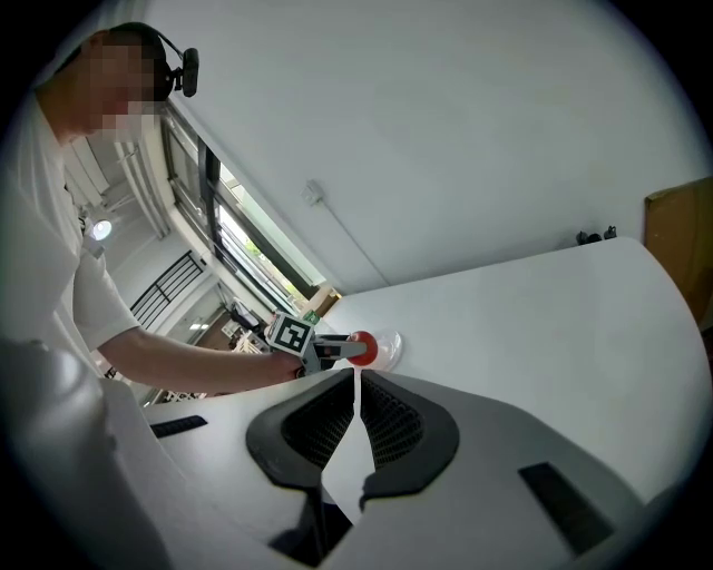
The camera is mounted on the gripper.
Find the distance between the apple at (368, 359) and the camera.
[a] 168 cm
[b] 35 cm
[c] 99 cm
[d] 59 cm
b
Find the distance between point (261, 328) and the camera.
[a] 596 cm
[b] 341 cm
[c] 195 cm
[d] 112 cm
b
Find the distance between point (238, 284) and the camera.
[a] 641 cm
[b] 346 cm
[c] 187 cm
[d] 101 cm
b
